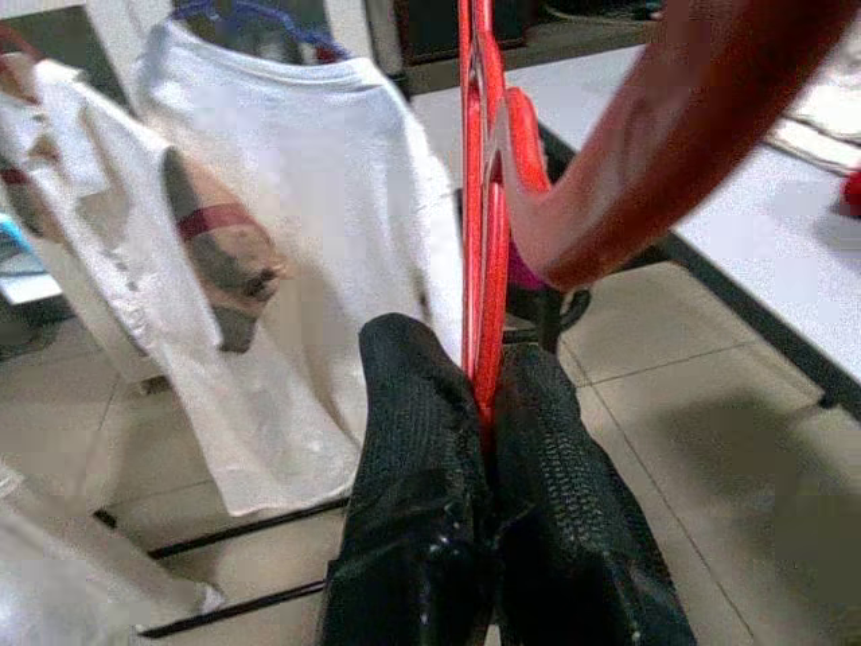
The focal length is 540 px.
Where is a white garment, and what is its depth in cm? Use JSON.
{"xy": [273, 447], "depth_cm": 68.8}
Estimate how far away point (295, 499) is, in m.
0.755
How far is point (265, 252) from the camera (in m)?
0.438
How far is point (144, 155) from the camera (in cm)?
40.5
